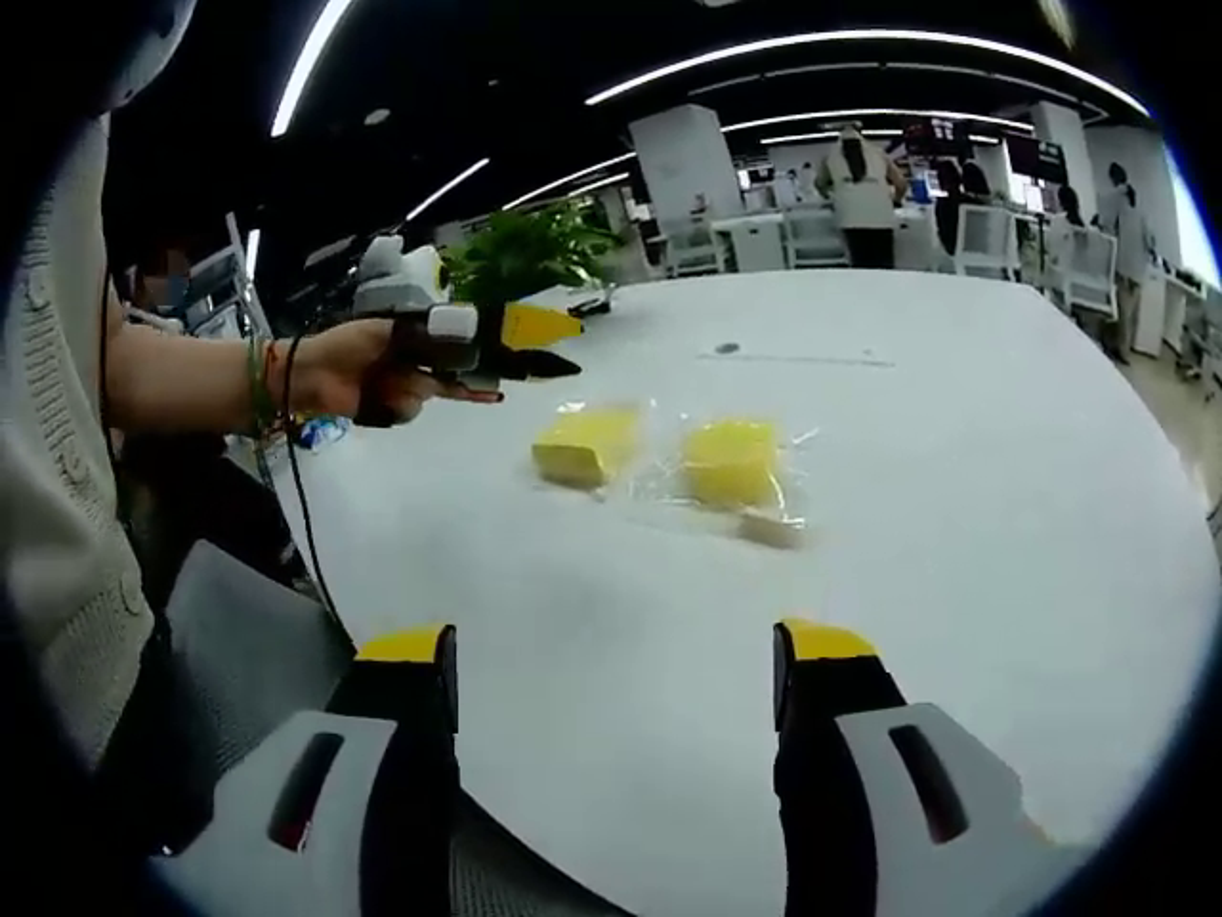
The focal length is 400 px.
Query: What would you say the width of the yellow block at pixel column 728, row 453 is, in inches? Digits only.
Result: 2.9
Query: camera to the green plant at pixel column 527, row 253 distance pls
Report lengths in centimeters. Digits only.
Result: 74.6
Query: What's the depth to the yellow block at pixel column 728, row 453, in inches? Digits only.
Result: 12.2
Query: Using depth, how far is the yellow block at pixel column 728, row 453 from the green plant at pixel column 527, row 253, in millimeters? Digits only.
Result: 655
